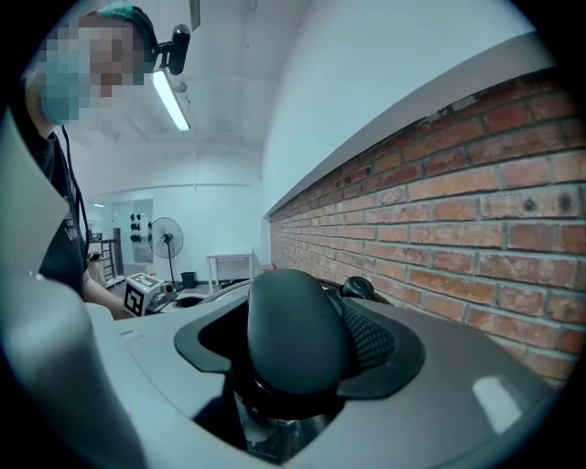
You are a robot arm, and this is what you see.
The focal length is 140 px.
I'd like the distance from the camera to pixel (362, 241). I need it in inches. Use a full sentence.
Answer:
The distance from the camera to pixel (362, 241) is 19.8 inches.
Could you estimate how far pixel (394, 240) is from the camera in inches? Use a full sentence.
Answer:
Measured from the camera, pixel (394, 240) is 14.6 inches away.
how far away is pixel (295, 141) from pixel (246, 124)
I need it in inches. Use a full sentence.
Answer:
The Euclidean distance from pixel (246, 124) to pixel (295, 141) measures 84.3 inches.
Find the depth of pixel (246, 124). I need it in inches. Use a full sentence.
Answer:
Pixel (246, 124) sits 83.1 inches from the camera.
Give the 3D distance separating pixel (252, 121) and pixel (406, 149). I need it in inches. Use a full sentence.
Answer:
The Euclidean distance from pixel (252, 121) to pixel (406, 149) measures 106.8 inches.
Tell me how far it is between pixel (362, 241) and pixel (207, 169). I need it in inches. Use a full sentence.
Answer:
The estimated distance from pixel (207, 169) to pixel (362, 241) is 128.0 inches.
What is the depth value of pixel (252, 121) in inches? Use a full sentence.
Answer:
The distance from the camera to pixel (252, 121) is 80.6 inches.
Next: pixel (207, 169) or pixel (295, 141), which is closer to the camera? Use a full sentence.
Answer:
Depth-wise, of pixel (207, 169) and pixel (295, 141), the nearer is pixel (295, 141).
